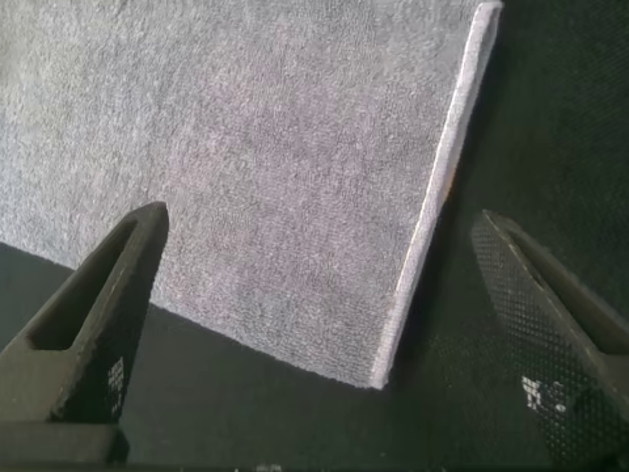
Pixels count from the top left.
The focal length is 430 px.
**Compare the depth of point (579, 71) and point (236, 443); which is closer to the camera? Tell me briefly.**
That would be point (579, 71).

**Tell me how far into the scene point (616, 236) sits, measured from the camera. Give it in m. Tell me briefly.**
Estimated at 0.172 m.

**How far is point (493, 121) away from point (236, 443), in m? Tell me briefly.**
Estimated: 0.198 m.

**How far is point (616, 236) located from point (140, 241), in m? Tell me briefly.**
Roughly 0.174 m.

**Which one is closer to the lens, point (182, 34) or point (140, 241), in this image? Tell me briefly.**
Point (140, 241) is in front.

**point (493, 121) vs point (42, 411), which is further away
Tell me briefly.**
It would be point (493, 121).

